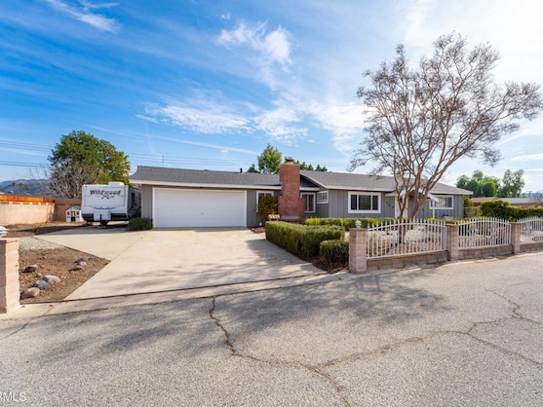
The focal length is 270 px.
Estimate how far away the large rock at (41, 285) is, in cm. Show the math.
Edges: (35, 281), (50, 288)
Actual size ≈ 32.0 cm
Apparent size = √((50 - 35)² + (288 - 281)²) = 17 px
Distance from the camera = focal length · actual size / apparent size = 270 · 32.0 / 17 = 508.2 cm
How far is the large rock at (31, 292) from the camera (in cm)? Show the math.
Edges: (21, 293), (40, 291)
Actual size ≈ 34.4 cm
Apparent size = √((40 - 21)² + (293 - 291)²) = 19 px
Distance from the camera = focal length · actual size / apparent size = 270 · 34.4 / 19 = 488.8 cm
